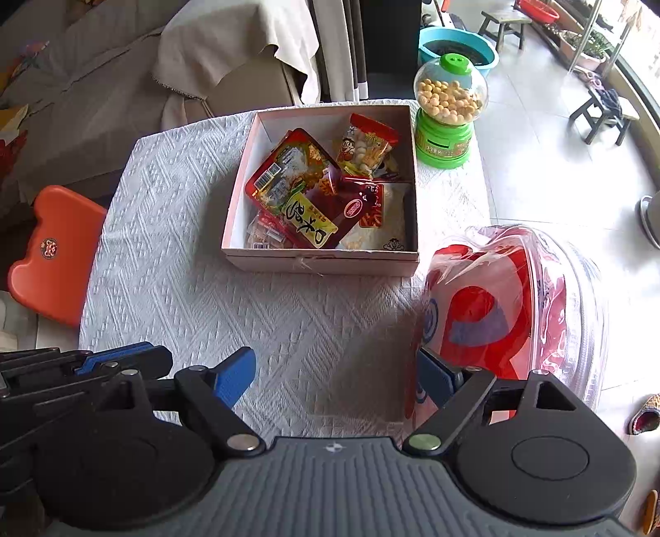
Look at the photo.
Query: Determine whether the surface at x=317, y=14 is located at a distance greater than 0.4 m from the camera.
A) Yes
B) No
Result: A)
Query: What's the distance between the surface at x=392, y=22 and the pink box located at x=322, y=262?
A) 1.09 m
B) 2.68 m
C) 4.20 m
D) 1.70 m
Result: A)
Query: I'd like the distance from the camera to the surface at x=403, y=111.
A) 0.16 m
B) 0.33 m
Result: B)
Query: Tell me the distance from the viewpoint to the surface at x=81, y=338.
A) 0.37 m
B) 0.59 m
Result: A)
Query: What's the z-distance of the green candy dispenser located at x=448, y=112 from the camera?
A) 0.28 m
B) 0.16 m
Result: A)
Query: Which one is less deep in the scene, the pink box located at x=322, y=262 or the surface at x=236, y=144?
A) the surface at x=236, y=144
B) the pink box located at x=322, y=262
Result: B)
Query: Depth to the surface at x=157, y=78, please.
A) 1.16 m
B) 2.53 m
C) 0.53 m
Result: C)
